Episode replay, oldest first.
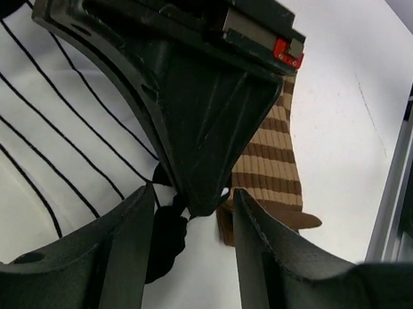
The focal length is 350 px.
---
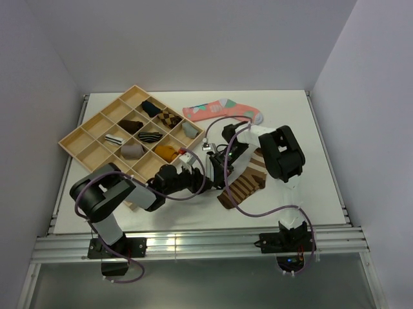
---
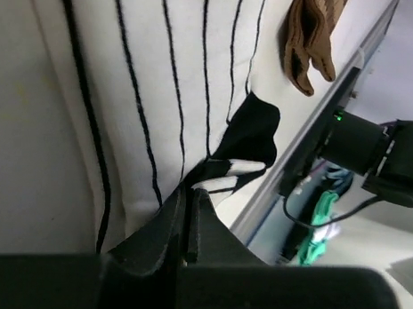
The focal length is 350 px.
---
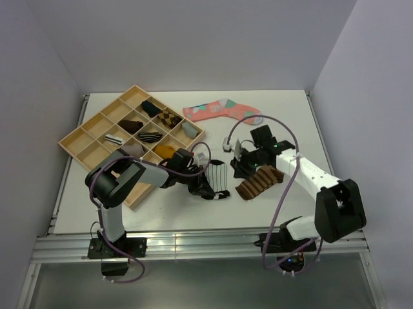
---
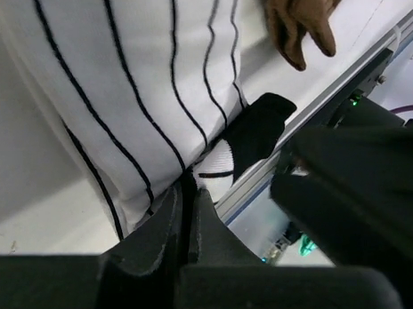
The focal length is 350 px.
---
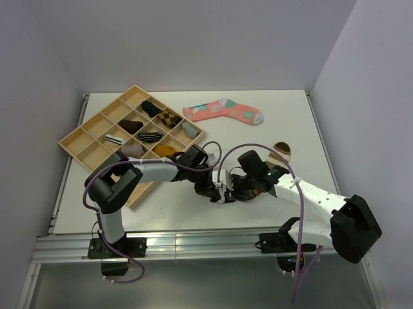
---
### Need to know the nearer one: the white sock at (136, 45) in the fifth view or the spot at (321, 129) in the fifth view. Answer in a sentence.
The white sock at (136, 45) in the fifth view is nearer.

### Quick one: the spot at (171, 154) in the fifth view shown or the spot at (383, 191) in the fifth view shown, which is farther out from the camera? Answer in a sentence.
The spot at (171, 154) in the fifth view shown is the more distant one.

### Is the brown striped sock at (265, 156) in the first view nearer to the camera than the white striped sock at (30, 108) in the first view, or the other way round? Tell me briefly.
the white striped sock

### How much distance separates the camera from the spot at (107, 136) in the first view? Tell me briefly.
Depth: 20.5cm.

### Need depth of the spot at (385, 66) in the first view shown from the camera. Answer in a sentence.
That's 43.9cm.

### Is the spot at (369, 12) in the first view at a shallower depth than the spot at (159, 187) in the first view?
no

